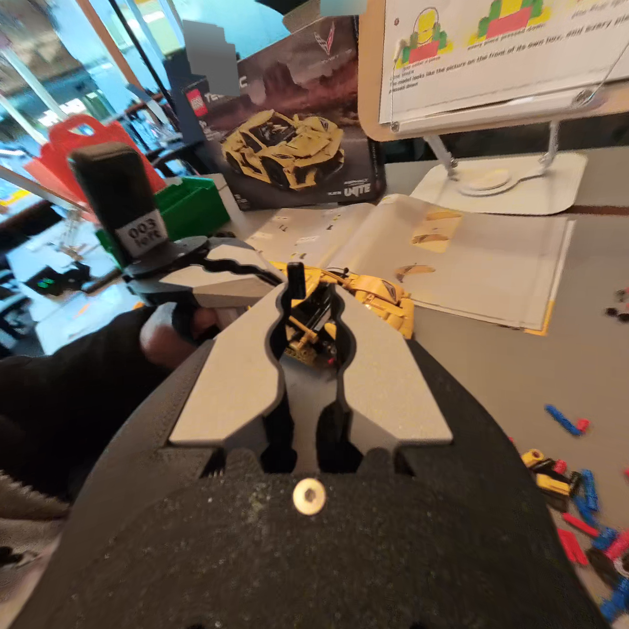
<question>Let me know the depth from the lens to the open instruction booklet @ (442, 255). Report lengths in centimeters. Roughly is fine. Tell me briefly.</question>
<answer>Estimated at 36 cm.</answer>
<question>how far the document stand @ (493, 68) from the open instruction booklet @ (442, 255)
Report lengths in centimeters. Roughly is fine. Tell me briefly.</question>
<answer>Looks like 20 cm.</answer>
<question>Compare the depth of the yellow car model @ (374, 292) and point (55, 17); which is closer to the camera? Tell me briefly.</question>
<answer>I'd say the yellow car model @ (374, 292).</answer>
